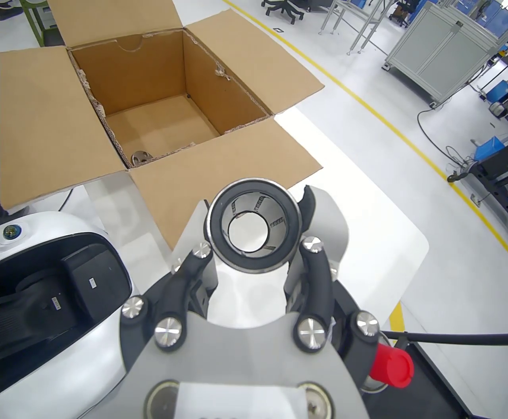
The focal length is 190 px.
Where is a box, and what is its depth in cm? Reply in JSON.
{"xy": [158, 72], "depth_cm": 43.6}
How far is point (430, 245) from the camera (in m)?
1.26
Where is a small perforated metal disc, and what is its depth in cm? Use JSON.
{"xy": [139, 156], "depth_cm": 37.9}
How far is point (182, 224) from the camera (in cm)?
20.9
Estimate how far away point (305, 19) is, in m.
2.77
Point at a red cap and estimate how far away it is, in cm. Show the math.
Location: (391, 365)
Edges: (388, 384), (399, 348)
Size in the image = sqrt((399 - 388)**2 + (384 - 348)**2) = 38 px
True size ~ 3.3 cm
Distance from the camera = focal length * true size / size in the image = 190 * 3.3 / 38 = 16.5 cm
